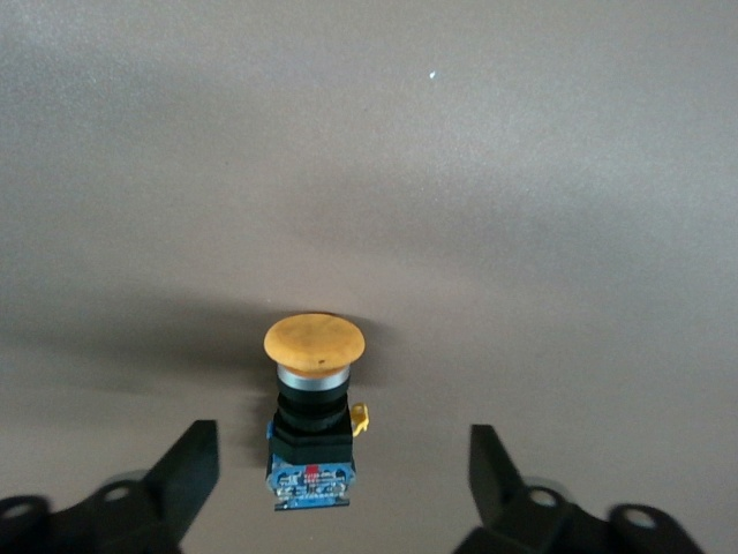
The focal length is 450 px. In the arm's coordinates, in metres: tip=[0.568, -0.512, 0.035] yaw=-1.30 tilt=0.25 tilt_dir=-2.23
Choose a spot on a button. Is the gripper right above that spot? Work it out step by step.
Button: pixel (314, 423)
Where the gripper would land: (340, 427)
Offset right in the picture ≈ -0.010 m
Offset up in the picture ≈ 0.004 m
Picture right, in the arm's axes = (cos(yaw), sin(yaw)) = (cos(-1.30), sin(-1.30)) = (0.267, -0.964)
Picture up, in the arm's axes = (-sin(yaw), cos(yaw)) = (0.964, 0.267)
Move = offset right · picture right + offset up · picture up = -0.010 · (0.267, -0.964) + 0.004 · (0.964, 0.267) = (0.001, 0.011) m
Goal = tip + move = (0.568, -0.512) + (0.001, 0.011) = (0.569, -0.501) m
Length of the move = √(0.001² + 0.011²) = 0.011 m
Lined up (within 0.02 m)? 0.011 < 0.02, so yes
